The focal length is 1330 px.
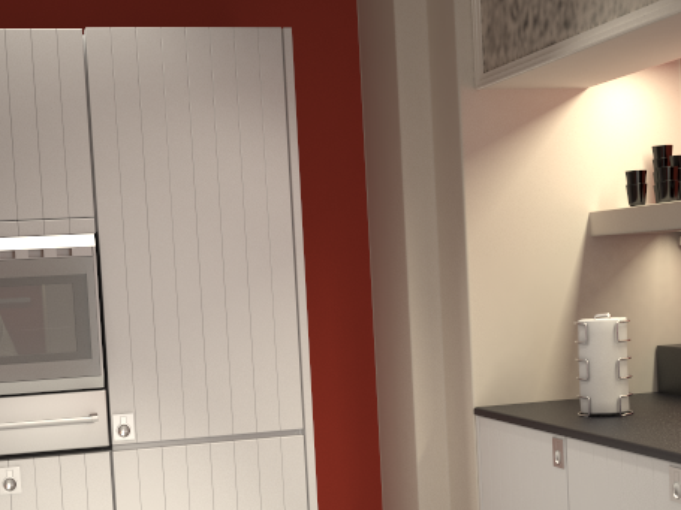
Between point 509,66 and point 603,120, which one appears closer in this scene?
point 509,66

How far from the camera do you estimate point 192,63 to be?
418 cm

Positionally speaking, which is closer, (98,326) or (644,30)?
(644,30)

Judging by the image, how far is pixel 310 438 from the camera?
14.0 ft

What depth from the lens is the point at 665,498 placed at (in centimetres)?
326

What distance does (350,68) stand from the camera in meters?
5.09

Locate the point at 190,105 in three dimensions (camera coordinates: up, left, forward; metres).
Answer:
(0.46, 0.47, 4.17)

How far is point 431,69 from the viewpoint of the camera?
4.69 meters

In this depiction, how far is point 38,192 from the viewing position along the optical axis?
4034 mm

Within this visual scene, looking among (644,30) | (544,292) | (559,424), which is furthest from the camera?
(544,292)

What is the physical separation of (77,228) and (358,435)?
1535mm

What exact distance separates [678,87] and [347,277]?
4.52 ft

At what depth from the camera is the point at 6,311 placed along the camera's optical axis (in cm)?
398

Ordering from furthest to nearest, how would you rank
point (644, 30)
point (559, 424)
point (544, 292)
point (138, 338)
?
point (544, 292) > point (138, 338) > point (559, 424) > point (644, 30)

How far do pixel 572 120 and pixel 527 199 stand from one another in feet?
1.04

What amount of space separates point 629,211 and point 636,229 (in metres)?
0.08

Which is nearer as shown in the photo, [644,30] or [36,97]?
[644,30]

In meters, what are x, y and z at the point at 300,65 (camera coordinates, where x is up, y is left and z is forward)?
(0.71, 0.15, 5.03)

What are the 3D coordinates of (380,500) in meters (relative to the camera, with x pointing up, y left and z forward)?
(-0.95, -0.16, 5.08)

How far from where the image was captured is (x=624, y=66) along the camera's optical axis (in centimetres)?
412

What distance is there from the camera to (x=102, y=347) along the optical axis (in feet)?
13.9

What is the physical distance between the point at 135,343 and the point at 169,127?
677mm

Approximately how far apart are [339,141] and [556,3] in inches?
53.6
